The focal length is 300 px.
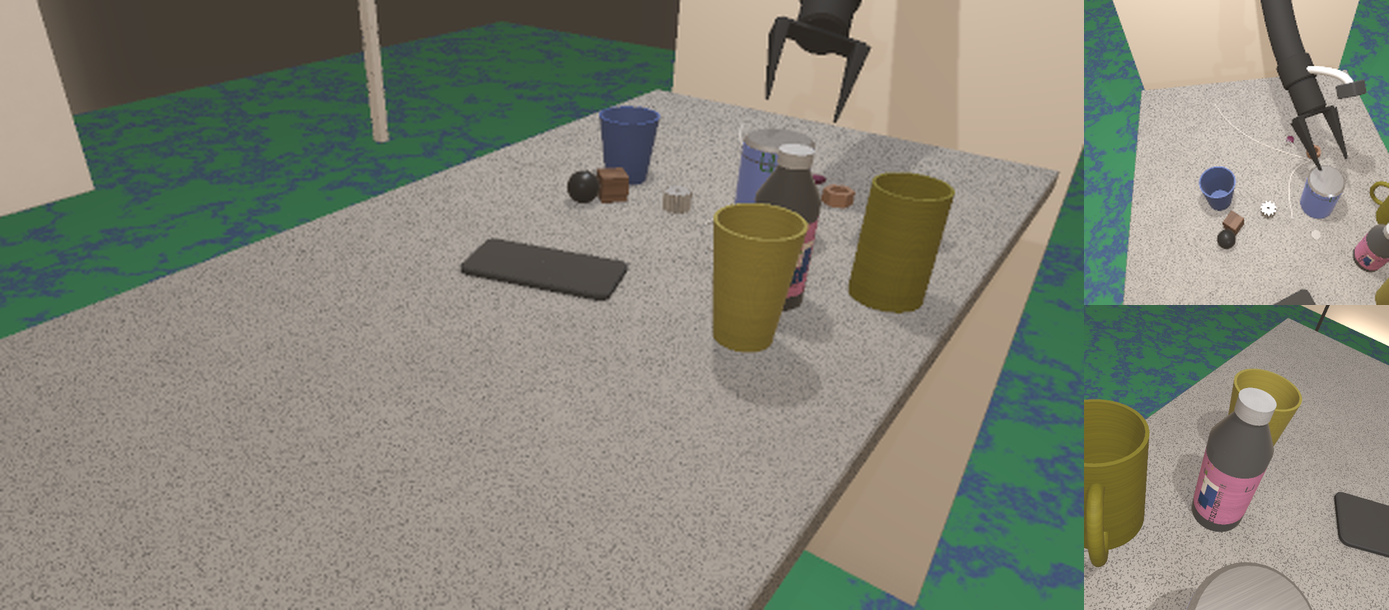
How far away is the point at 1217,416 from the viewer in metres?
0.438

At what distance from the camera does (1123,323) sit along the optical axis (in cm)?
250.1

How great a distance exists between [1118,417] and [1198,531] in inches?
5.32

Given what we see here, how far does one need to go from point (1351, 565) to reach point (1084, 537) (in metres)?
0.266

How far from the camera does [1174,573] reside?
266 mm

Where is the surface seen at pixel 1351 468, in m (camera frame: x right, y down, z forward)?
(0.170, 0.017, 0.433)

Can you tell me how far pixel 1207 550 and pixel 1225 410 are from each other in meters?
0.231

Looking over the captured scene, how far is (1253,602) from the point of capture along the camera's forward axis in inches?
6.18

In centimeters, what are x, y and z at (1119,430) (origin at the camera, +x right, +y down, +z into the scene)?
(-9.7, -2.2, 25.1)

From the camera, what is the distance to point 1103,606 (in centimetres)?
23.6

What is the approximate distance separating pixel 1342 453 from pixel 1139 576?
33.5 cm

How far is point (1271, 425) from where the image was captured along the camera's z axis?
30.1cm

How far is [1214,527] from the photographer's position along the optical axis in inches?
11.85

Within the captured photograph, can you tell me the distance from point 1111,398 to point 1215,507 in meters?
1.764

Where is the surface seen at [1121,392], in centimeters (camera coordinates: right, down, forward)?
(-72.2, -41.4, 189.7)

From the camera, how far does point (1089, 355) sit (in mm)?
2074

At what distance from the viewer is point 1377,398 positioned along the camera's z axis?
2.031 ft
